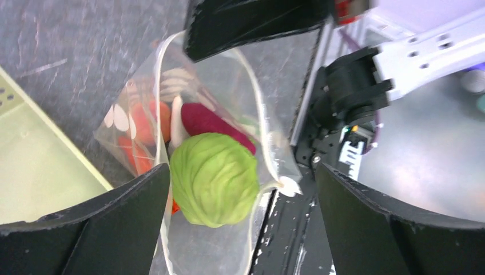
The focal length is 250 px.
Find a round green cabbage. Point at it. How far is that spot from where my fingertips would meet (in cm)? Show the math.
Where the fingertips would meet: pixel (243, 169), depth ~ 14.9 cm
Round green cabbage: pixel (213, 163), depth ~ 21.7 cm
Ahead = object depth - fingertip depth = 21.7 - 14.9 = 6.8 cm
Right of the fingertips ~ -2.7 cm
Down from the fingertips ~ 0.4 cm
Straight-line distance = sqrt(ahead**2 + right**2 + down**2) = sqrt(6.8**2 + (-2.7)**2 + 0.4**2) = 7.3 cm
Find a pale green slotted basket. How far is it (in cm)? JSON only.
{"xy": [51, 179], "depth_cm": 32.2}
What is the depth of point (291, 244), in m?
0.363
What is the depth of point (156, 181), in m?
0.123
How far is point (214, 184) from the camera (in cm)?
21.5
